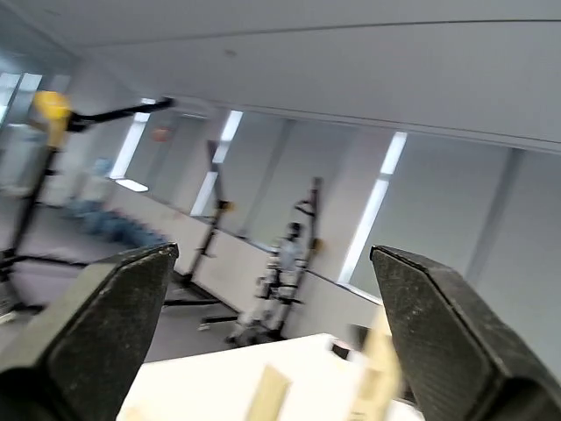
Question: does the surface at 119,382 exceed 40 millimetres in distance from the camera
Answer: Yes

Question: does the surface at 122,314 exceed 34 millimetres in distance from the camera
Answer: Yes

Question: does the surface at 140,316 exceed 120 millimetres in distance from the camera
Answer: No

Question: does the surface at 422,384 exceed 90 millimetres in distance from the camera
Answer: No

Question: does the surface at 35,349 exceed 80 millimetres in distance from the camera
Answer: No

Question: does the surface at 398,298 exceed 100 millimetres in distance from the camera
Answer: No

